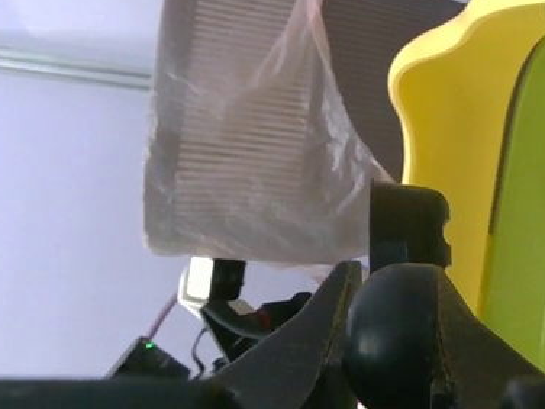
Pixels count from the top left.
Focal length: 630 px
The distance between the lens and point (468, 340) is 0.090 m.
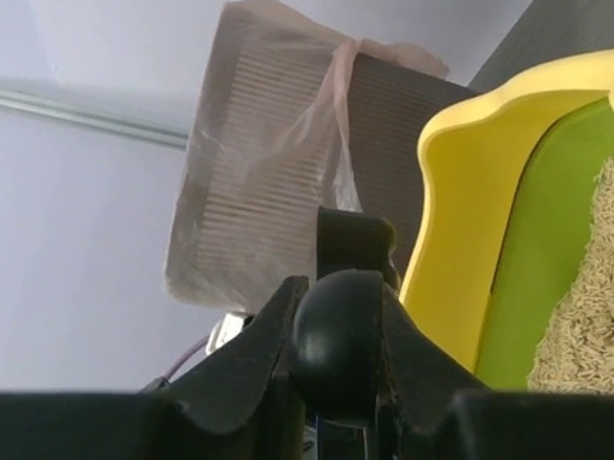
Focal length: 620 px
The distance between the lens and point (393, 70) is 0.490 m.
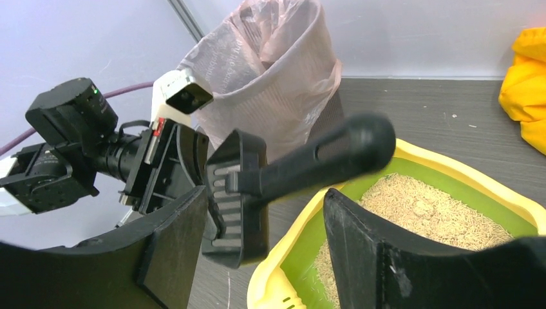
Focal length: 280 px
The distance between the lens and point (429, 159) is 0.358 m.
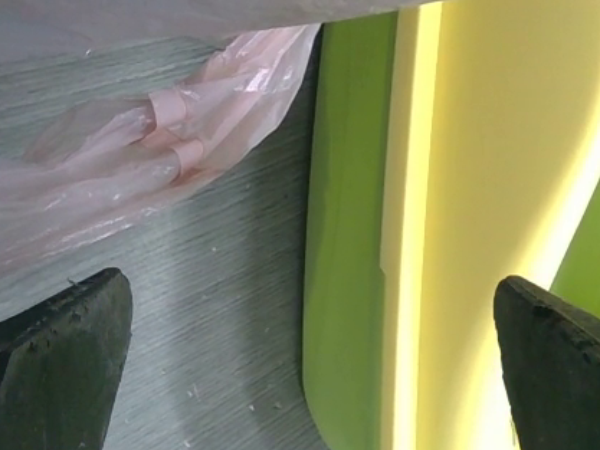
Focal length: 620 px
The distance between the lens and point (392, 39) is 0.234 m.
